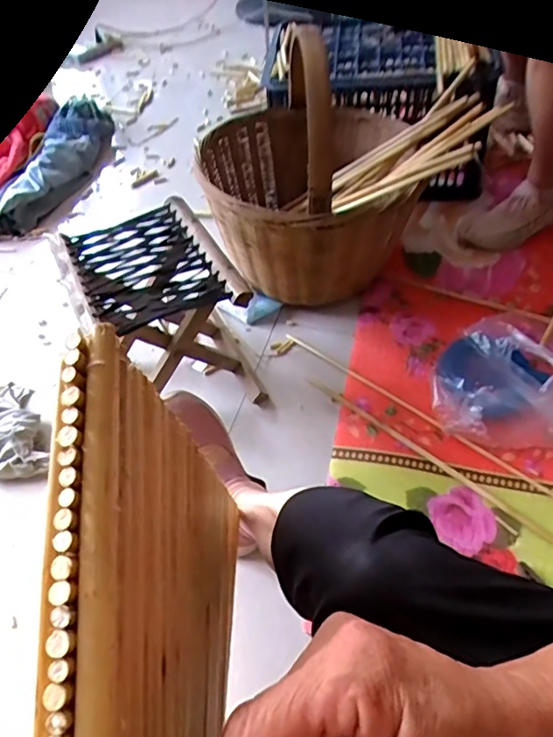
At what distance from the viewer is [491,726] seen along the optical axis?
0.178m

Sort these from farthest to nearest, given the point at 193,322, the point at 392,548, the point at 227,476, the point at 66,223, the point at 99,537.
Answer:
the point at 66,223 → the point at 193,322 → the point at 227,476 → the point at 392,548 → the point at 99,537

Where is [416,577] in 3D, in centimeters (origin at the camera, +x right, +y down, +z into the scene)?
(8.6, 12.8, 33.3)

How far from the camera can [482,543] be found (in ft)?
2.500

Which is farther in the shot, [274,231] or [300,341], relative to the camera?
[300,341]

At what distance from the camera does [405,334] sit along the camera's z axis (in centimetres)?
100.7

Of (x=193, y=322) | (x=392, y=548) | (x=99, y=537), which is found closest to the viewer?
(x=99, y=537)

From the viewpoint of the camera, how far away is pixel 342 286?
0.936 meters

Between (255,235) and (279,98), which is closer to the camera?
(255,235)

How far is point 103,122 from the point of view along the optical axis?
139.3 cm

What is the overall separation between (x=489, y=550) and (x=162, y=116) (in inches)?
50.69

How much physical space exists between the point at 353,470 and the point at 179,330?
0.340 m

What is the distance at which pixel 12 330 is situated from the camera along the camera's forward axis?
3.435 ft

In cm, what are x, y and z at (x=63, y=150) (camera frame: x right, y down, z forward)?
(-51.1, -52.3, 129.8)

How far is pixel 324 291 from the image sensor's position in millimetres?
959

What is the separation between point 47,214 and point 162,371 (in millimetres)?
635

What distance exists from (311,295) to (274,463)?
0.313 m

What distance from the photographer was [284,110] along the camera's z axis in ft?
3.335

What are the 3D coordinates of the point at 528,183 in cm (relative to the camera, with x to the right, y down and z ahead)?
(52.8, -38.7, 113.3)

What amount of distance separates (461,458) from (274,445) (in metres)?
0.295

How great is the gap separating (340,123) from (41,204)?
2.317 feet

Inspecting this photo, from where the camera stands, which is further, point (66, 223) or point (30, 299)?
point (66, 223)

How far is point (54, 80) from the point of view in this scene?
1.465 metres
